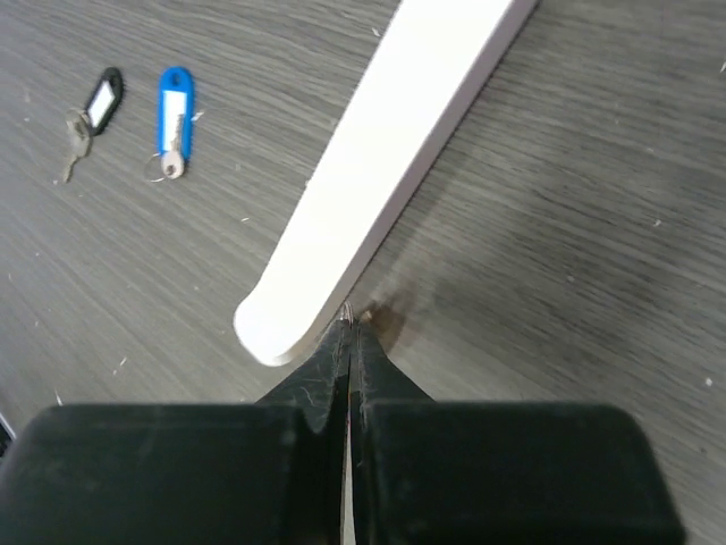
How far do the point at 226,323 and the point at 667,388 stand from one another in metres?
0.19

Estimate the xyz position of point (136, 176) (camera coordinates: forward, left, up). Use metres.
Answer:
(0.257, 0.128, 0.059)

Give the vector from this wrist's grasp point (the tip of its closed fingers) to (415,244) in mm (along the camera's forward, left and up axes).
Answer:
(15, -24, 30)

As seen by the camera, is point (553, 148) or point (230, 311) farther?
point (230, 311)

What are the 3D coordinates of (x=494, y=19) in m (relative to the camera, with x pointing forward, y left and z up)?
(0.116, -0.036, 0.068)

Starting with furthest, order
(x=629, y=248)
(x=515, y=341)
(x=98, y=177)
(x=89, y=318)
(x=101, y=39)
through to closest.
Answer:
1. (x=89, y=318)
2. (x=98, y=177)
3. (x=101, y=39)
4. (x=515, y=341)
5. (x=629, y=248)

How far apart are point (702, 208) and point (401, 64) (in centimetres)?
9.2

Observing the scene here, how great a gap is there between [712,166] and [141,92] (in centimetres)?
25.6

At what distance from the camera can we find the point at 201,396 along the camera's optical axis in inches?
10.08

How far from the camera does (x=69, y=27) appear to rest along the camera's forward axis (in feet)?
0.89

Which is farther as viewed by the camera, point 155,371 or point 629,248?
point 155,371

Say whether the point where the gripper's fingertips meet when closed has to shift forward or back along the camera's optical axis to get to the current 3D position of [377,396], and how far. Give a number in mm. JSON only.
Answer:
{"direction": "back", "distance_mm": 66}

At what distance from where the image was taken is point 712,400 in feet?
0.40

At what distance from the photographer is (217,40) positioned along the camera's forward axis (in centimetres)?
20.3

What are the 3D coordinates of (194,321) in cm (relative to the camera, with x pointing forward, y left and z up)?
(24.8, 9.1, -2.5)

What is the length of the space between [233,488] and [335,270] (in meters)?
0.13

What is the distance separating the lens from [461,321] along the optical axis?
0.524 feet

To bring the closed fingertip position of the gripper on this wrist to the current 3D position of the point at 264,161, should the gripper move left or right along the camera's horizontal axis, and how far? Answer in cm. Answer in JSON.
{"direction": "left", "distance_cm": 3.9}

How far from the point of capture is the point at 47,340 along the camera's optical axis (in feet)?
1.21

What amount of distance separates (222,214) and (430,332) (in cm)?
12.0

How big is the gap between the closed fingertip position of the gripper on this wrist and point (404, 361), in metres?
0.04

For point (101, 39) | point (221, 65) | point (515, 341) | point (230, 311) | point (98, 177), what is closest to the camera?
point (515, 341)

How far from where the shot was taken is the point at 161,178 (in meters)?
0.24

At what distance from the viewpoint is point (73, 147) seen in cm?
29.0

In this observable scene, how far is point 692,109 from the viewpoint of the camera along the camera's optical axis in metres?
0.11

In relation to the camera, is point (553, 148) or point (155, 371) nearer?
point (553, 148)

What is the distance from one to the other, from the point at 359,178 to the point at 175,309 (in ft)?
0.53
